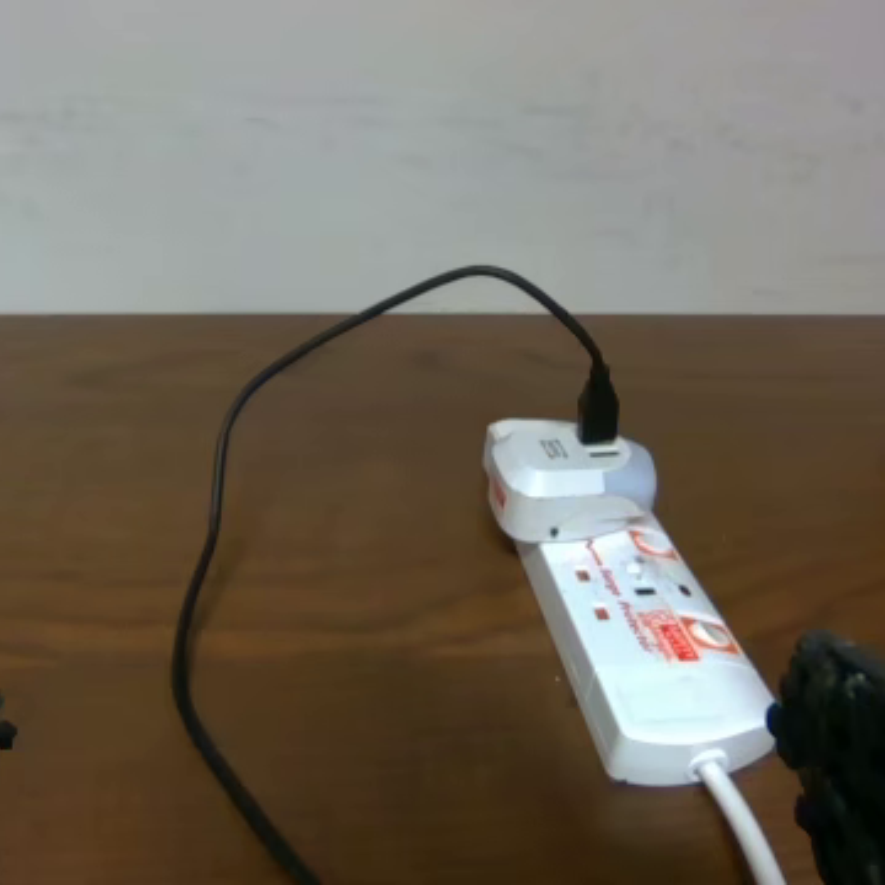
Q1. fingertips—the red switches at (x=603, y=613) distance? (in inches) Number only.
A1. 9.3

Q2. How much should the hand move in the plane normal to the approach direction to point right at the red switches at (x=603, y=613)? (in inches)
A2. right by 3.8 and down by 4.6

